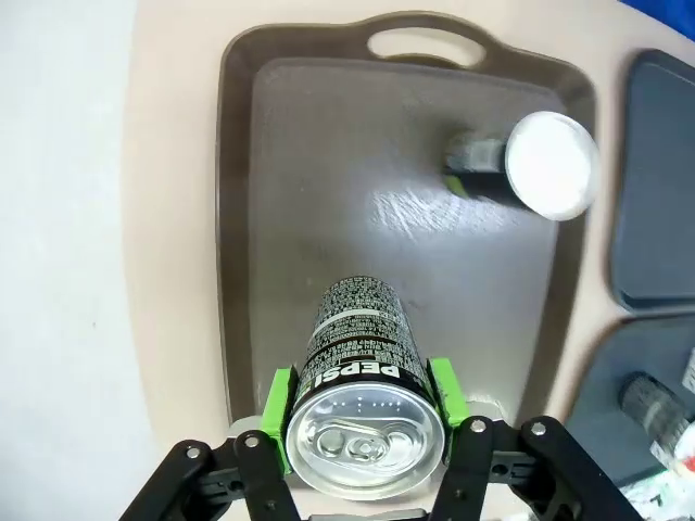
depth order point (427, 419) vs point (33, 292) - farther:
Point (33, 292).
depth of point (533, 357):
327 mm.
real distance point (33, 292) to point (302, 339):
272 mm.
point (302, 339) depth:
312 mm.
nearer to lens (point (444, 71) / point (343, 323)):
Point (343, 323).
